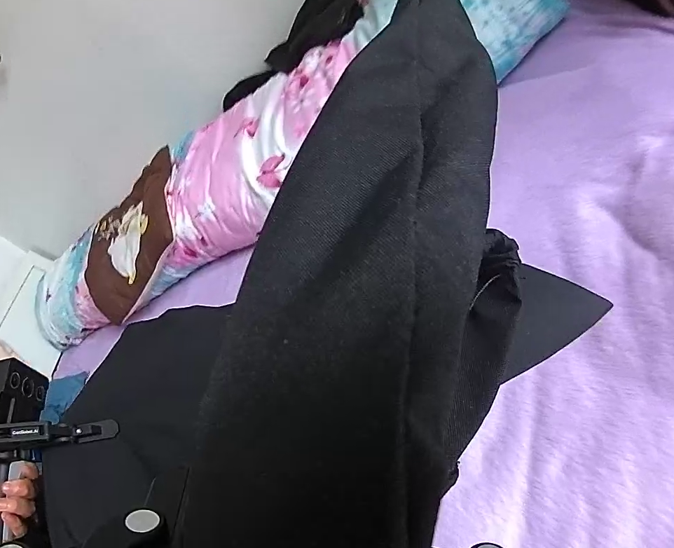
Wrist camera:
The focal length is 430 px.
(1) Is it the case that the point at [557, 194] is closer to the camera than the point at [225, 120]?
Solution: yes
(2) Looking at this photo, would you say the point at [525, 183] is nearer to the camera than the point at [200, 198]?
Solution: yes
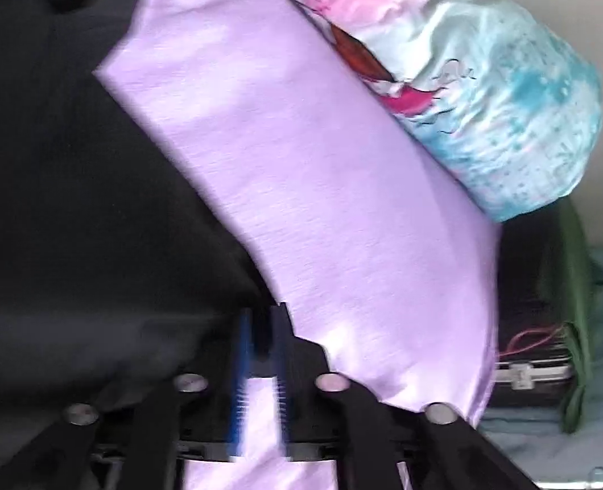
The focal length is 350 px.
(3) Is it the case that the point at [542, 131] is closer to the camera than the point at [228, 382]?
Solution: no
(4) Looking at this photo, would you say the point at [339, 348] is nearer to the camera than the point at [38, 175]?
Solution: no
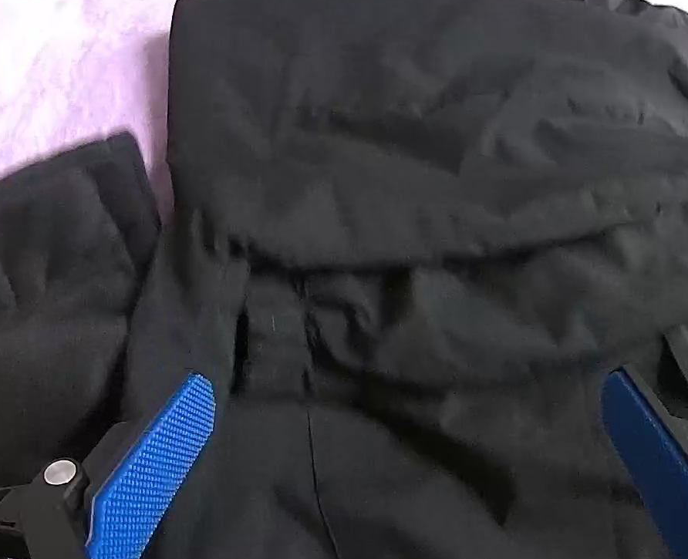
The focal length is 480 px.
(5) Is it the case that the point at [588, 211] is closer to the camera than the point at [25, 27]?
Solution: yes
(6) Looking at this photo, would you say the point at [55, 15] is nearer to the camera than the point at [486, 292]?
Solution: no
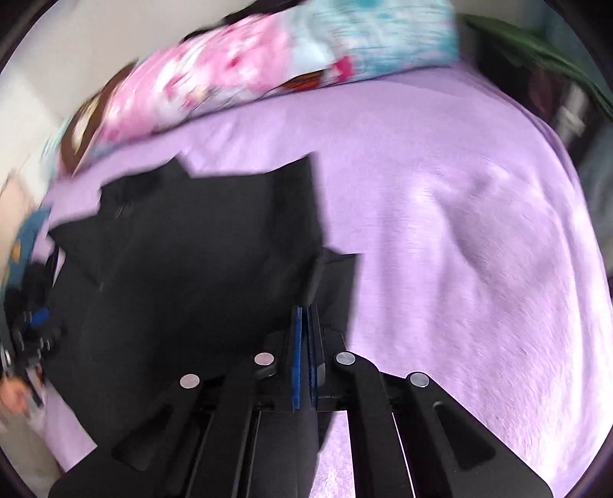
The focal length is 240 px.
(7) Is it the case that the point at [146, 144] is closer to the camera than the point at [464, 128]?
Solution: no
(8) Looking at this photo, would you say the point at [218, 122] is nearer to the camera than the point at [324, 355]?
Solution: no
